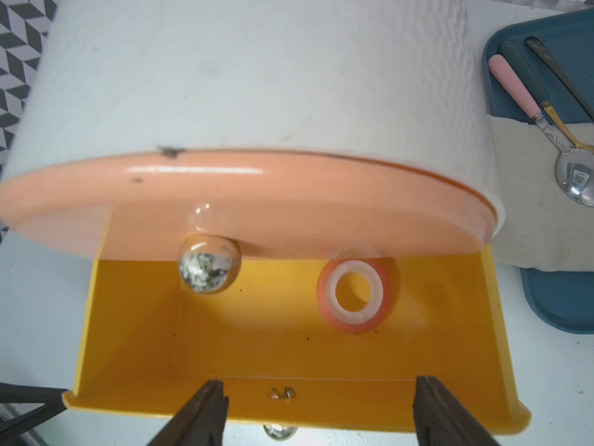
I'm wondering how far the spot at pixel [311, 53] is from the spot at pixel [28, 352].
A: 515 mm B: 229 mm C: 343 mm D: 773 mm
A
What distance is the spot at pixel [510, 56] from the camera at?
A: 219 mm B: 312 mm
B
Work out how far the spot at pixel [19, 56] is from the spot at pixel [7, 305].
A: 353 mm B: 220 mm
A
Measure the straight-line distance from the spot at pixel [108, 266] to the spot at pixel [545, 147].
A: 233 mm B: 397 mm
B
